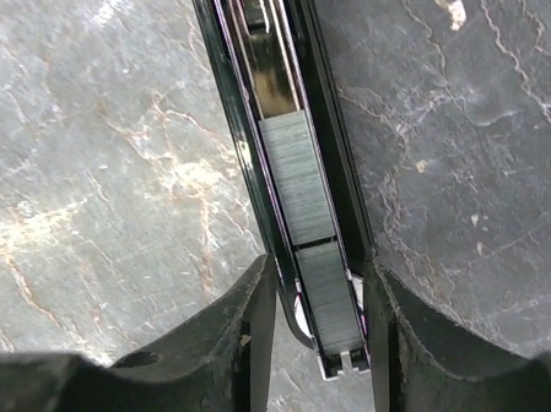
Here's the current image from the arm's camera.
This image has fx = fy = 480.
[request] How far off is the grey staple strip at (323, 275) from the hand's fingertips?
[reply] approximately 0.4 cm
